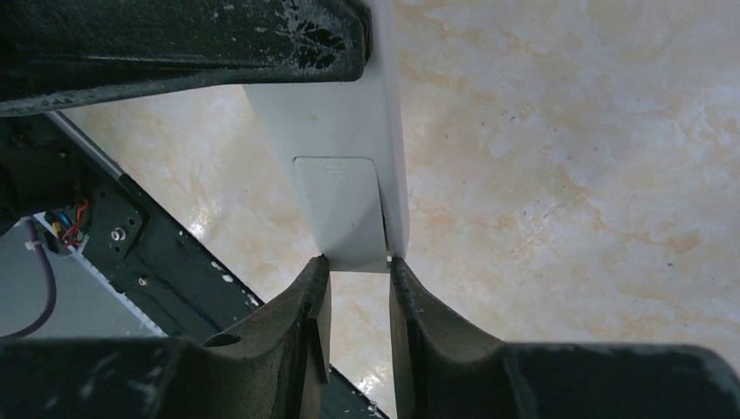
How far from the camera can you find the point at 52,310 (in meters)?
0.441

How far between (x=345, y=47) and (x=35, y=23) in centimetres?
5.6

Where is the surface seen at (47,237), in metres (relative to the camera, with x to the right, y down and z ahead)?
(-0.357, 0.029, 0.412)

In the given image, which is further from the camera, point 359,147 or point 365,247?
point 365,247

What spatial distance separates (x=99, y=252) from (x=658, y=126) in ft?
1.648

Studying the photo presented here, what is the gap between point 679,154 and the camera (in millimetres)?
234

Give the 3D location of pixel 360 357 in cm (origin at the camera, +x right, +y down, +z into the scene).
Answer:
(-0.9, 13.3, 34.4)

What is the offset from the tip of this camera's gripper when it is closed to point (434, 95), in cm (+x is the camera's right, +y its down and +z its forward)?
(4.9, -10.2, 11.7)

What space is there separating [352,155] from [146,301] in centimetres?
38.7

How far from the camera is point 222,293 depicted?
0.367 meters

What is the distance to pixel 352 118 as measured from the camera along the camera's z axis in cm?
9.0

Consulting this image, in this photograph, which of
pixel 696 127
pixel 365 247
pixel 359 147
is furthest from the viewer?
pixel 696 127

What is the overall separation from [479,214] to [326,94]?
0.707ft

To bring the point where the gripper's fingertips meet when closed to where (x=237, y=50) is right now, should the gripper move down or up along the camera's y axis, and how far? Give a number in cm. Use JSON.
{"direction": "up", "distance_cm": 5.0}

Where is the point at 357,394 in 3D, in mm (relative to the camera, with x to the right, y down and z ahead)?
(-12, 172, 354)

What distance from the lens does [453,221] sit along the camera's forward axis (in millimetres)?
286

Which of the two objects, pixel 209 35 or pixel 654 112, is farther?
pixel 654 112

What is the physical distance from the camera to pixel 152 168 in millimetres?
354

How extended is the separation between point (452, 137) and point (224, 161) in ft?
0.642

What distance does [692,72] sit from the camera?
22.1 centimetres

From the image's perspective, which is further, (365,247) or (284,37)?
(365,247)

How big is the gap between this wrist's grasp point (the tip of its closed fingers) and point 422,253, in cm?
15.8

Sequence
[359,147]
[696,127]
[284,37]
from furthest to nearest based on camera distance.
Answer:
1. [696,127]
2. [359,147]
3. [284,37]

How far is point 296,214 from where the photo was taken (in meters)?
0.323

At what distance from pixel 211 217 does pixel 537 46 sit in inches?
11.75

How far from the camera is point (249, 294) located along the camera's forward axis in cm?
36.0

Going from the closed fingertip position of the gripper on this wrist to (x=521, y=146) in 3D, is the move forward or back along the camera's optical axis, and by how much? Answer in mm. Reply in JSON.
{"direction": "forward", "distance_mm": 109}
